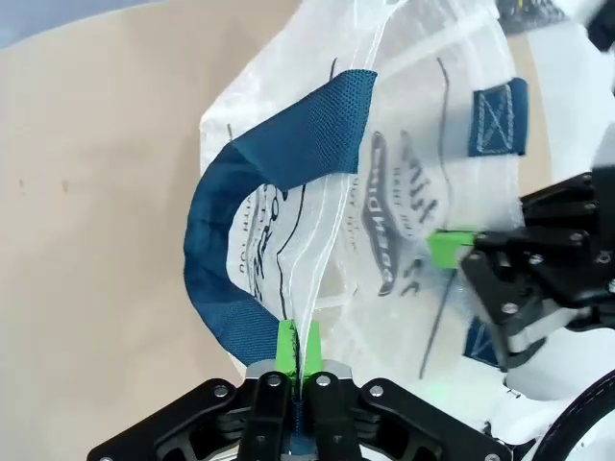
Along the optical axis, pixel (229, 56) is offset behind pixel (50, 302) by 50mm.
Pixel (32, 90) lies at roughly 274mm from the camera.
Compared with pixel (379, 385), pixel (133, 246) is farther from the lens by 247mm.
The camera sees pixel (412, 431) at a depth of 80mm.
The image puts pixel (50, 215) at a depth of 304mm.
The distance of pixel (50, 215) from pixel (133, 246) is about 101mm.
